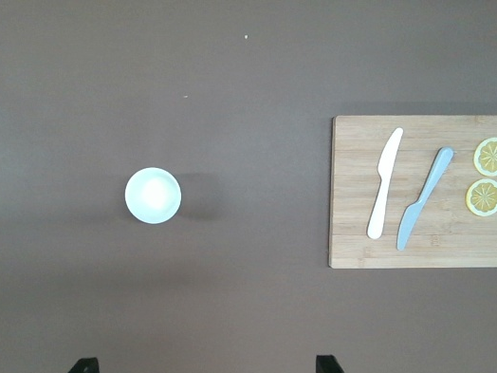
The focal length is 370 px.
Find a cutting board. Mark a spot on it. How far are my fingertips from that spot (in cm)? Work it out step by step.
Where the fingertips would meet: at (207, 363), depth ≈ 16.4 cm
Cutting board: at (450, 237), depth ≈ 57.8 cm
Forward = object depth − fingertip depth = 57.8 − 16.4 = 41.4 cm
Right of the fingertips ≈ 35.7 cm
Down from the fingertips ≈ -4.6 cm
Straight-line distance = √(forward² + right² + down²) = √(41.4² + 35.7² + (-4.6)²) = 54.9 cm
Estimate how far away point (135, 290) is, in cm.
59.9
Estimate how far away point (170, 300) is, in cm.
60.1
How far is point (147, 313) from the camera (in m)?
0.604
